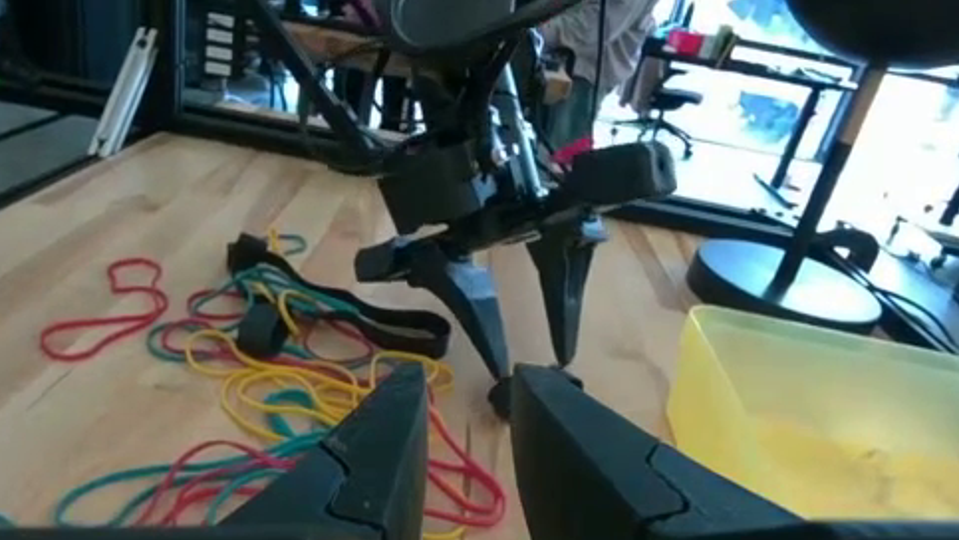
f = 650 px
Prompt: What distance along the pointing axis separates the jaws from the translucent yellow bin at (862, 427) (cm)? Answer in JSON.
Response: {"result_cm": 24.7}

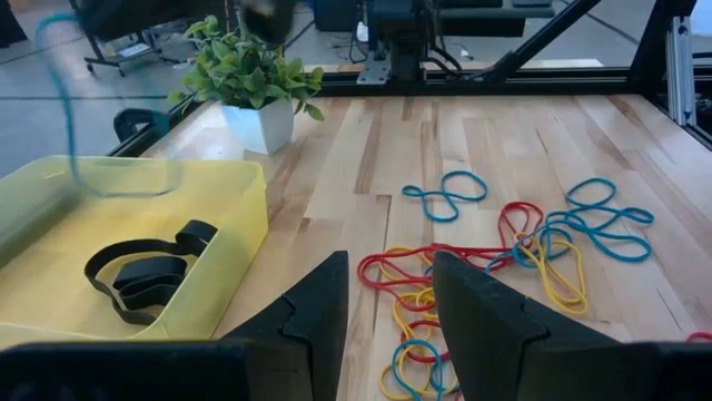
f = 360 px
Prompt: What distance along the pointing axis separates the jaws from the translucent yellow bin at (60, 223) (cm)? Answer in JSON.
Response: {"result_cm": 25.3}

